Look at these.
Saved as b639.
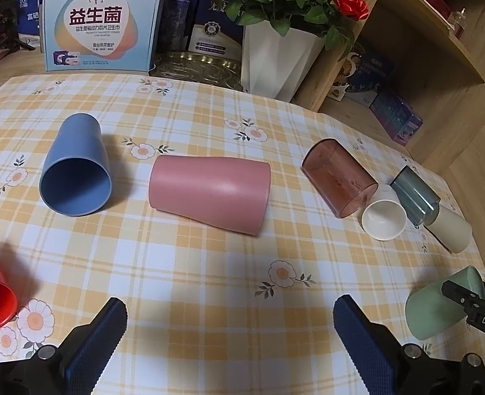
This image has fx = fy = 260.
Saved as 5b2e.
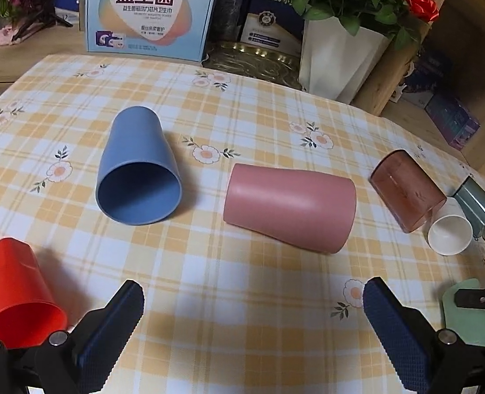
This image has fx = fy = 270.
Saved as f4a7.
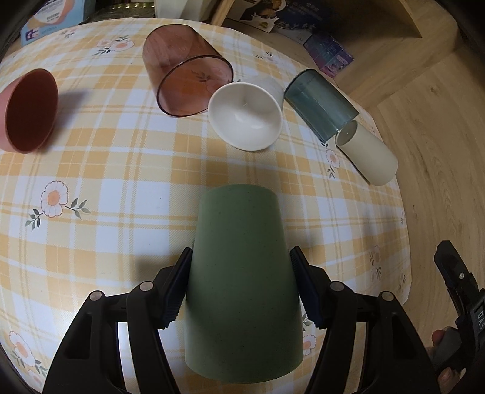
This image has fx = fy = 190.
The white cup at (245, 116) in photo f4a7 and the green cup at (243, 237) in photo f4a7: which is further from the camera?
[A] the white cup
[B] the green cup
A
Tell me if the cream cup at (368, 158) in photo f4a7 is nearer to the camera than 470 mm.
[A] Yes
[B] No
A
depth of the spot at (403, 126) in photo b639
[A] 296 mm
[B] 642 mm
B
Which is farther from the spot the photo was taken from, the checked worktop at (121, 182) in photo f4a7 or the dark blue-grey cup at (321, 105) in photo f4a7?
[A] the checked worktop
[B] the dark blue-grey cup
B
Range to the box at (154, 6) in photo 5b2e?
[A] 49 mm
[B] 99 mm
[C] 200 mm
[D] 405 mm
D
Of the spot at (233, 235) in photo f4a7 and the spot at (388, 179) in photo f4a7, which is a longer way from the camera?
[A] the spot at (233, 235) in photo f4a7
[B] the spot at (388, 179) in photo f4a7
B
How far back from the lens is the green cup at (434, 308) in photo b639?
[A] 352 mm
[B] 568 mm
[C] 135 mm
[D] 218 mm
D
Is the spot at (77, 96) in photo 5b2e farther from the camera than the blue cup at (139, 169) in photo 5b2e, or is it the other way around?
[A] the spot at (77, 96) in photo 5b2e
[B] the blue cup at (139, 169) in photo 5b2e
A
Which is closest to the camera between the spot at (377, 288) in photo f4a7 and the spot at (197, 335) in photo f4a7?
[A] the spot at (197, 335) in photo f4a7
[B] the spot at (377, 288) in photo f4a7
A
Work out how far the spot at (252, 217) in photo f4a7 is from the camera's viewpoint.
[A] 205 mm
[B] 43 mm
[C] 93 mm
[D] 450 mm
C
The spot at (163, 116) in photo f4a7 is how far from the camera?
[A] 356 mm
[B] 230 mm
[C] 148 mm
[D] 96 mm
C
